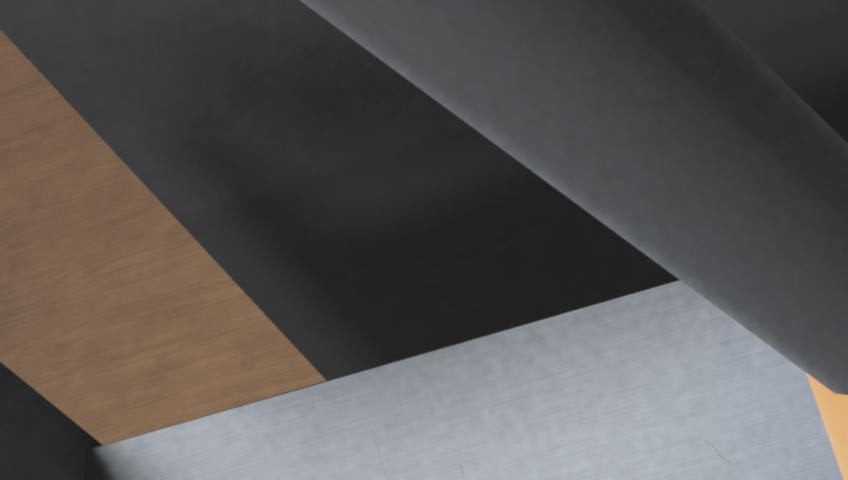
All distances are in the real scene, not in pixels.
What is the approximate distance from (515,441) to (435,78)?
439 mm

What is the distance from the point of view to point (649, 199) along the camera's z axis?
16.46 inches

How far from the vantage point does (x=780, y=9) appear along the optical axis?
1.022 m

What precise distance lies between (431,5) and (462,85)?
1.17 inches

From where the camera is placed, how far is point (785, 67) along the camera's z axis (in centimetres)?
106.6

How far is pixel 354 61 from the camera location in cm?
103.0

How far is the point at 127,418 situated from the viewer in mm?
2022

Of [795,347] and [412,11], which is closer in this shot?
[412,11]

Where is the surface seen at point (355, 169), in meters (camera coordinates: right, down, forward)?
(-0.046, -0.047, 1.116)

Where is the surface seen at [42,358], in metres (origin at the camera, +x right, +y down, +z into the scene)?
(-0.484, 0.150, 2.129)

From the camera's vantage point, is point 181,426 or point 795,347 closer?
point 795,347

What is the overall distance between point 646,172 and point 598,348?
401 millimetres

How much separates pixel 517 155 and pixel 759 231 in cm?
7.1

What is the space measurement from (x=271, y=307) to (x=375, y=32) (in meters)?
0.888

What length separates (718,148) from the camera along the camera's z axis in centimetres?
41.4

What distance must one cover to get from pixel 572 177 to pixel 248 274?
80.9 centimetres

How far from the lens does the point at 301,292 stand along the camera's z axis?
48.29 inches

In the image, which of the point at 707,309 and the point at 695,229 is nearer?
the point at 695,229

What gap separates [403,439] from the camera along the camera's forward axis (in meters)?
0.819

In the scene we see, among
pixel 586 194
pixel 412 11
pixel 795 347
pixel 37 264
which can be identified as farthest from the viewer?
pixel 37 264

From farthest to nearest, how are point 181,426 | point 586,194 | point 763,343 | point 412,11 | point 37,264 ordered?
point 37,264 > point 181,426 > point 763,343 > point 586,194 > point 412,11

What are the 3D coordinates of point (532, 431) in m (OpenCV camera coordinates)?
(0.051, 0.090, 0.793)

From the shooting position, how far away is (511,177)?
3.727 ft
